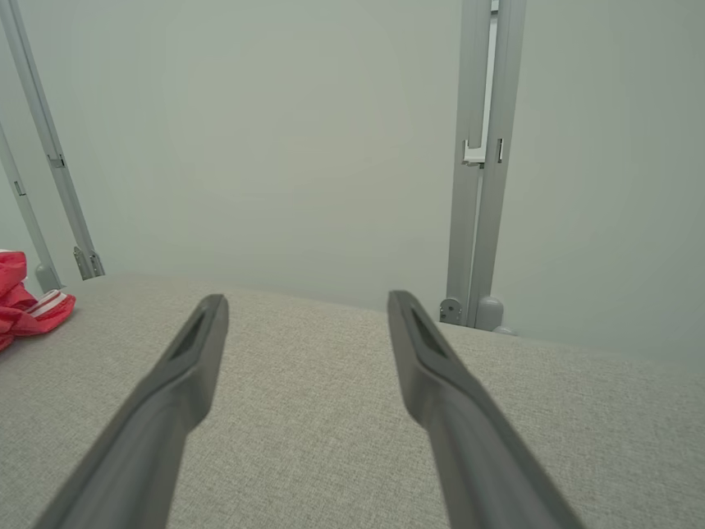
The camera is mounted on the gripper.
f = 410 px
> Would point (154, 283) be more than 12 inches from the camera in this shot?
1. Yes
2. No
1
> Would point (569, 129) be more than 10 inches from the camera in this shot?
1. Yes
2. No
1
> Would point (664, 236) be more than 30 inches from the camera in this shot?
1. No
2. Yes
1
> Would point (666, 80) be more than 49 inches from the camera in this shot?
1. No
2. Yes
1
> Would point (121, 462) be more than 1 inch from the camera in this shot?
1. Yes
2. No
1
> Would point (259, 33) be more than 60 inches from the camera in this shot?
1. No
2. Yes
1
